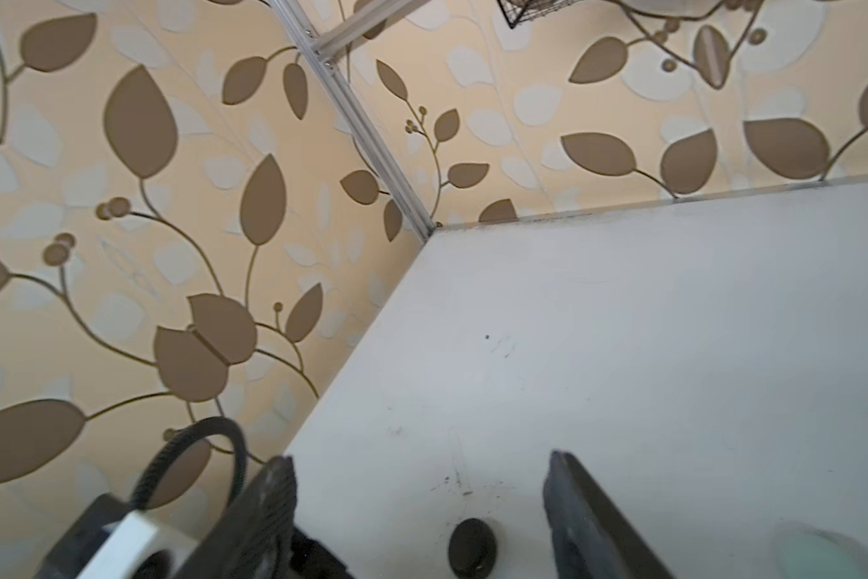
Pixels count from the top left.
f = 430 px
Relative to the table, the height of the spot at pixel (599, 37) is 239 mm.
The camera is 417 mm above the table.
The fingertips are 341 mm off the table.
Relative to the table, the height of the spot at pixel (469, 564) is 18 mm.
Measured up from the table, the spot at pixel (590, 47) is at 232 mm.
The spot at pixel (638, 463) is 0 mm above the table.
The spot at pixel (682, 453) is 0 mm above the table.
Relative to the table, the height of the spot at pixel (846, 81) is 104 mm.
